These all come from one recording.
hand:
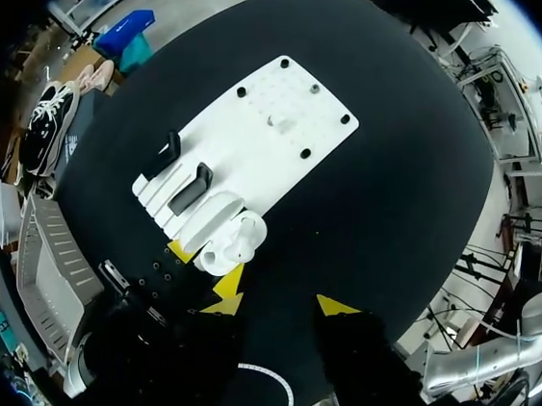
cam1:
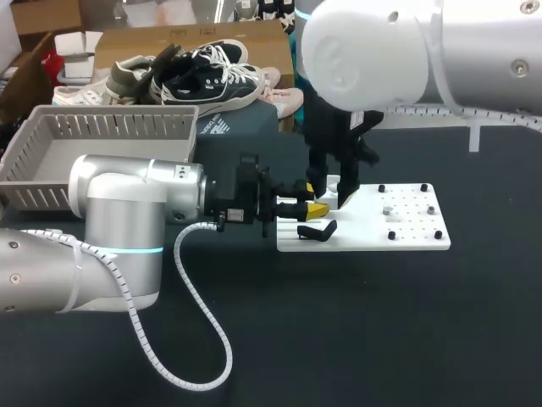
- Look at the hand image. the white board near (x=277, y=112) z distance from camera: 25.1 cm
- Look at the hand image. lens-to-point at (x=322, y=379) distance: 26.3 cm
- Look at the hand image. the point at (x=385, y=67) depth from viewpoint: 27.0 cm
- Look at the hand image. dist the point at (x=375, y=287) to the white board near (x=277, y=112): 29.7 cm
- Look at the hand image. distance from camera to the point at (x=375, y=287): 26.9 cm
